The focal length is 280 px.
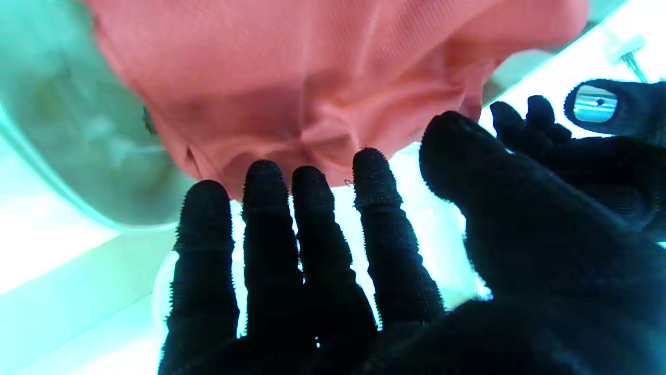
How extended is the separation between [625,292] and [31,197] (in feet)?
0.997

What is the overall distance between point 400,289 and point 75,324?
28.7 cm

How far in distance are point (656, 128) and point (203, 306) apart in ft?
0.569

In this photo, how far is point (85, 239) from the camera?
25.4cm

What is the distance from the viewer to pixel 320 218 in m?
0.119

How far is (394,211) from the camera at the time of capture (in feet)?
0.363

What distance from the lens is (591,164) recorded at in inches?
6.75

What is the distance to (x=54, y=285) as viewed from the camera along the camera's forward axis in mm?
240

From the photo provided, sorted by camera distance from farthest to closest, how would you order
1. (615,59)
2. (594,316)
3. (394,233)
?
(615,59) > (394,233) > (594,316)

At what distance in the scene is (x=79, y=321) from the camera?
23.5cm

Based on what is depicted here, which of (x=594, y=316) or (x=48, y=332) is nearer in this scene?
(x=594, y=316)

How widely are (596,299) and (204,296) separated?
0.100 metres

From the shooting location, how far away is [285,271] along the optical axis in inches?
3.88

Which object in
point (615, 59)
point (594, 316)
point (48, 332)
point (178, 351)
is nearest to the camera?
point (594, 316)

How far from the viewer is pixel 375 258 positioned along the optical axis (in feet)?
0.340

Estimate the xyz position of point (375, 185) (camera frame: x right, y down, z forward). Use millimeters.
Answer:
(17, -1, 117)

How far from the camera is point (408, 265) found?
3.91 inches

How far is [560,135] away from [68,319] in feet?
1.345

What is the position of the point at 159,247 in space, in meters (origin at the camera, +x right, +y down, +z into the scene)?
(-0.169, 0.057, 0.272)

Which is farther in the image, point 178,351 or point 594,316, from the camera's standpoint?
point 178,351

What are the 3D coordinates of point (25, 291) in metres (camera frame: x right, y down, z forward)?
(-0.259, 0.087, 0.233)
